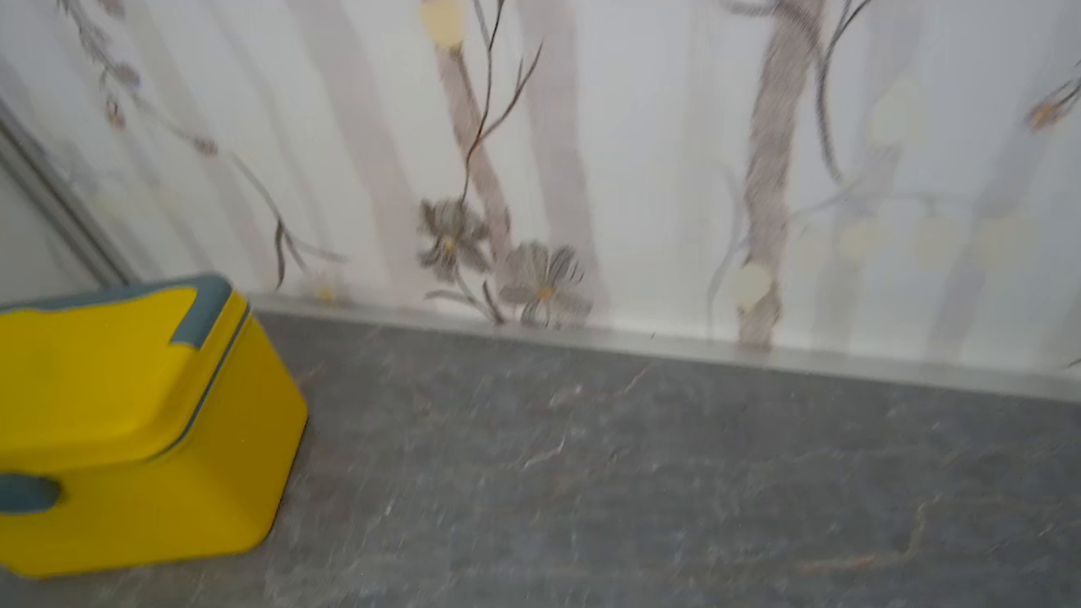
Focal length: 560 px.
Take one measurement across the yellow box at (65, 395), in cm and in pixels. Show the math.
True size ≈ 20.7 cm
Opposite edges: (51, 298), (91, 572)
Size in pixels = √((91 - 51)² + (572 - 298)²) = 277 px
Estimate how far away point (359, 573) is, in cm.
43.0
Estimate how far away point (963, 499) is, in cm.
41.9
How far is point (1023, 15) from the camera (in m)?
0.33
